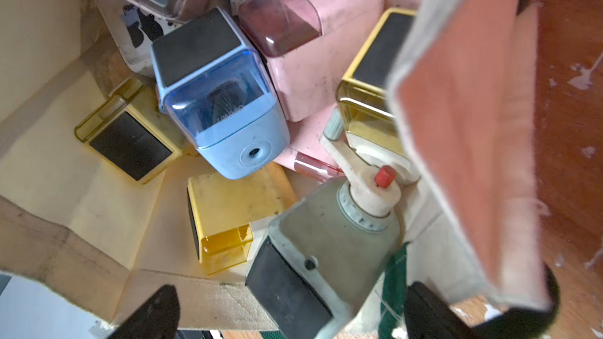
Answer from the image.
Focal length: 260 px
Q: To center the gripper on the yellow sharpener @ (x=128, y=132), go left or right? Answer in JSON.
A: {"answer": "left"}
Q: To center the gripper on the blue pencil sharpener @ (x=216, y=92), go left or right? Answer in JSON.
A: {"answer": "left"}
Q: In camera terms, does the TCP go up or down to point at the blue pencil sharpener @ (x=216, y=92)? Answer in JSON.
A: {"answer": "up"}
